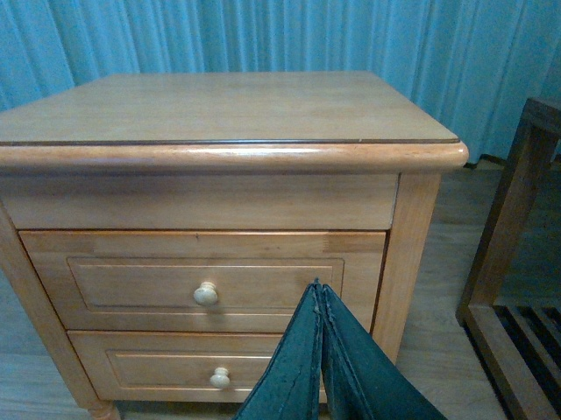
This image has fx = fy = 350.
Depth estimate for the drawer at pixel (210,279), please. 14.7 in
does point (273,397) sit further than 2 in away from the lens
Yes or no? Yes
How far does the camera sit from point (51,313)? 15.9 in
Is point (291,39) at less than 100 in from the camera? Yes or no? Yes
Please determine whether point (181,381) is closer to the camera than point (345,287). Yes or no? No
